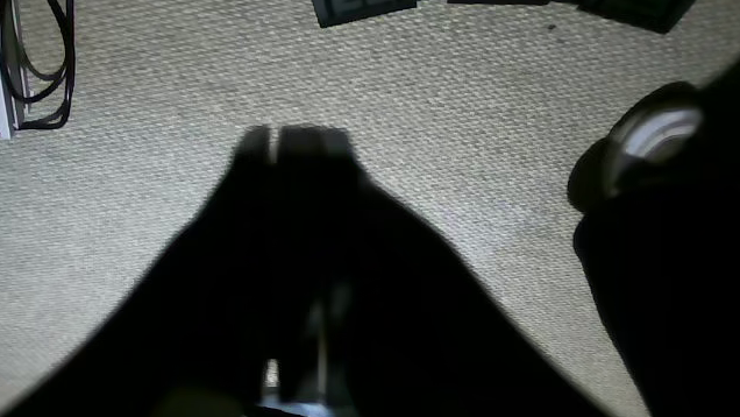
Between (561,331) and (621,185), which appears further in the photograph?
(561,331)

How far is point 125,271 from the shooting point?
85.6cm

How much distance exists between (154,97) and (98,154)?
0.370 ft

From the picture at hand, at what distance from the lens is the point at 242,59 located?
25.66 inches

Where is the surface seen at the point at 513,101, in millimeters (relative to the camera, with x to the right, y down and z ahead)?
(152, -114, 703)

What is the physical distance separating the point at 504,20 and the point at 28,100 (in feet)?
1.645

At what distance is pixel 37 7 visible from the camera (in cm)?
59.8

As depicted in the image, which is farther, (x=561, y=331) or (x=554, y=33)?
(x=561, y=331)

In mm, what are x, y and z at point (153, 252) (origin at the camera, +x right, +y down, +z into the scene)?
(-293, 59, 835)

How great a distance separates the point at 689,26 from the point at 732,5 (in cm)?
3.8

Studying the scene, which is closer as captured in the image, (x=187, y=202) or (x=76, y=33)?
(x=76, y=33)

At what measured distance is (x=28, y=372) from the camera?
1006mm

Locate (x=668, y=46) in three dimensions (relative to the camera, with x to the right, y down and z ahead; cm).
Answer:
(29.4, -16.2, 66.5)

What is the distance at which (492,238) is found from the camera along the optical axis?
845 millimetres

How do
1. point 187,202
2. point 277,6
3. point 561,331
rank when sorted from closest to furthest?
1. point 277,6
2. point 187,202
3. point 561,331

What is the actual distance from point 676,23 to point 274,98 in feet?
1.288

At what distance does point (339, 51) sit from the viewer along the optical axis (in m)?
0.651

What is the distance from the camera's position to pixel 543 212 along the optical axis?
816 millimetres

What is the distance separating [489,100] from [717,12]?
22.3cm

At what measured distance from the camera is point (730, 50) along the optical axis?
0.671 metres

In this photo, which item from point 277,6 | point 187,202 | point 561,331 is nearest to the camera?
point 277,6

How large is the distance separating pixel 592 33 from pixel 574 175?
17.9 centimetres

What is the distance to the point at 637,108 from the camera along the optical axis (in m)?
0.704
